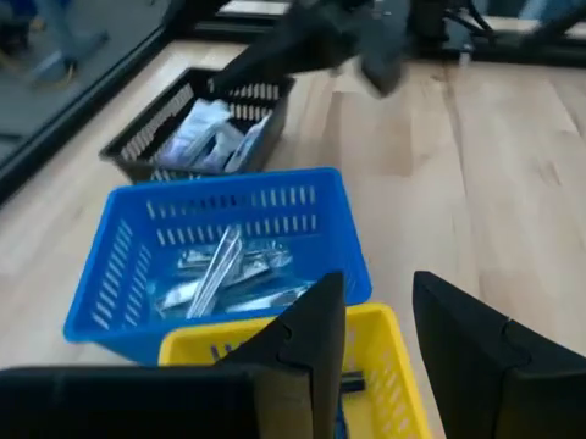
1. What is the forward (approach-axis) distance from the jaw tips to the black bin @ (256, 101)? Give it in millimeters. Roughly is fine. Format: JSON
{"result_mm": 316}
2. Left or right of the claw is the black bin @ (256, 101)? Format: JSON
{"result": "left"}
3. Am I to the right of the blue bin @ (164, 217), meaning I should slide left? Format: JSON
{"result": true}
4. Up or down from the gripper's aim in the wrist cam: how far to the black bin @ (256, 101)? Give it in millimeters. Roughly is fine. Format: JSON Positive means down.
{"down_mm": -35}
